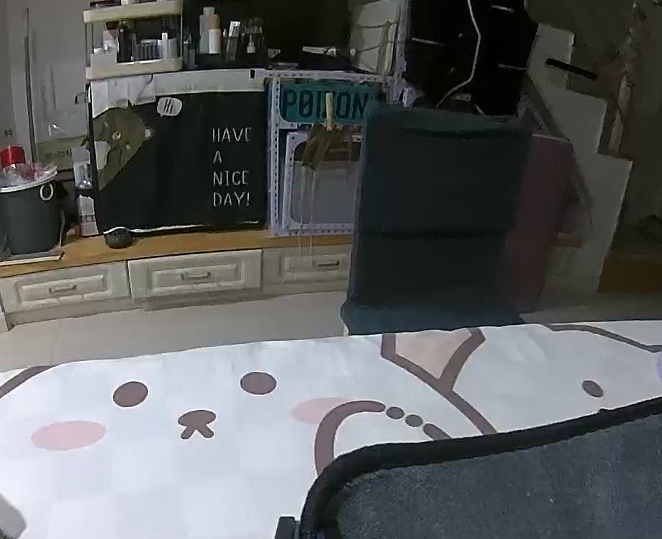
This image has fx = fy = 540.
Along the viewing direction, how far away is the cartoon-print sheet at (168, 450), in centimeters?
28.8
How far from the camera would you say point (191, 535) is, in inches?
9.2
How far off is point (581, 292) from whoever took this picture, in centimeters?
236.6
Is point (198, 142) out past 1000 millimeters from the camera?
Yes.
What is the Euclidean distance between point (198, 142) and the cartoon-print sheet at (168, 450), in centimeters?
161.6
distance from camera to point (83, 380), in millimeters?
342
